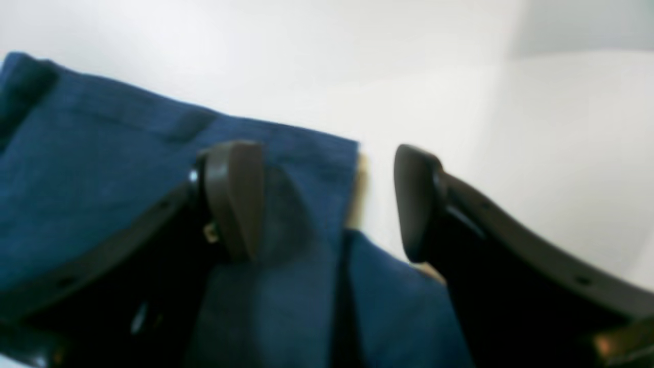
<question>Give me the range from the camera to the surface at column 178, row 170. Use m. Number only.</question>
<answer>0.107</answer>
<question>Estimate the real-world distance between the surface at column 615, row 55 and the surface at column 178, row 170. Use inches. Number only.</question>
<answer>8.4</answer>
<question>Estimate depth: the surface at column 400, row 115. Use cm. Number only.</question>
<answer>12.8</answer>
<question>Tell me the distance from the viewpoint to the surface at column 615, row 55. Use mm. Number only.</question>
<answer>138</answer>
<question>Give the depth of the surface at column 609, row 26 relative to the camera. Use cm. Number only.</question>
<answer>13.8</answer>
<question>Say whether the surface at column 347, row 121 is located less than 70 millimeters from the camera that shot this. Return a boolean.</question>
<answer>False</answer>
